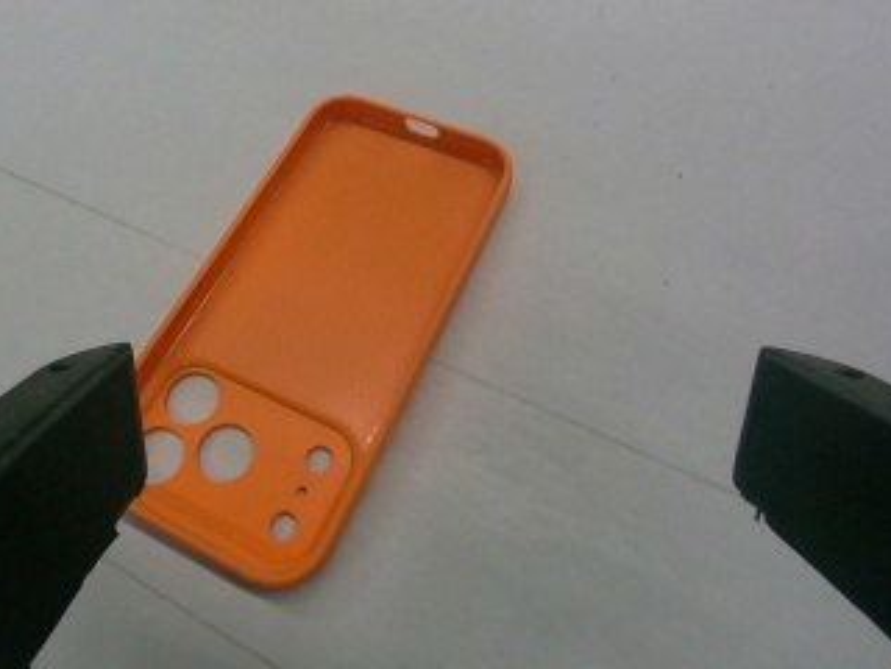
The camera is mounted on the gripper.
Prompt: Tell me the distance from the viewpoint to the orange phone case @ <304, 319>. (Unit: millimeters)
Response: 191 millimeters

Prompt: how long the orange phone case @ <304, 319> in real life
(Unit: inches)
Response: 6.2 inches

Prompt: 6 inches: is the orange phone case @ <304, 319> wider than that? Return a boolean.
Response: false

